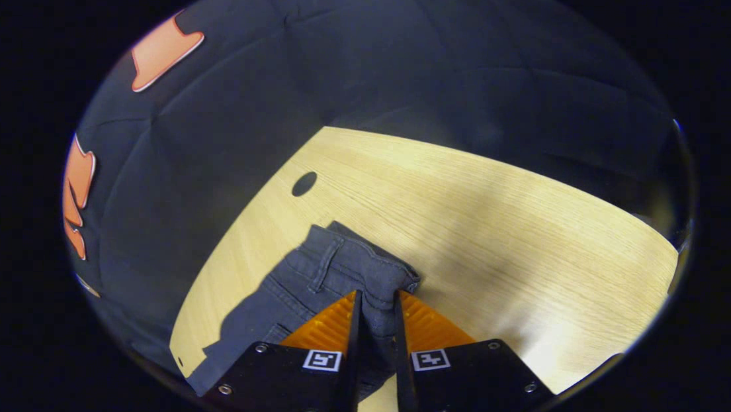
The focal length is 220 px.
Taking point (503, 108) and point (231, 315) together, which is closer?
point (231, 315)

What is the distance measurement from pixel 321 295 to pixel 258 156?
0.342 meters

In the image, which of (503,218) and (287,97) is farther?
(287,97)

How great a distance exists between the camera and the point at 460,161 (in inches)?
8.59

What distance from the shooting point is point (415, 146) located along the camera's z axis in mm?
269

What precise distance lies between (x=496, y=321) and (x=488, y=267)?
0.050 metres

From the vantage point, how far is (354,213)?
24.2cm

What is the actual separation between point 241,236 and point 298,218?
0.156 meters

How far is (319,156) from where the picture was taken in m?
0.376

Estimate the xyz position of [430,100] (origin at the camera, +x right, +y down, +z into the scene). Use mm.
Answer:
(167, -312, 471)

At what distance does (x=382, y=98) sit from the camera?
0.465 meters

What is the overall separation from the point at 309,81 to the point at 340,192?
30.5 centimetres

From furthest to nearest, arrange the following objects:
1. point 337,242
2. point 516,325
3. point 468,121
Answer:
point 468,121 > point 337,242 > point 516,325

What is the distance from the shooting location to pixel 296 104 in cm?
38.2

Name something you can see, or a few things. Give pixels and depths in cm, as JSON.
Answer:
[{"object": "jeans", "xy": [319, 288], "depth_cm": 18.2}, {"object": "bench", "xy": [477, 228], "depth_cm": 16.3}]

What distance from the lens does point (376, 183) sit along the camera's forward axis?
0.258 m

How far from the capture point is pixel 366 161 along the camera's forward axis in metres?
0.298

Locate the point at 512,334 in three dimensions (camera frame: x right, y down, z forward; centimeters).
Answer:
(10.1, 10.2, 9.5)
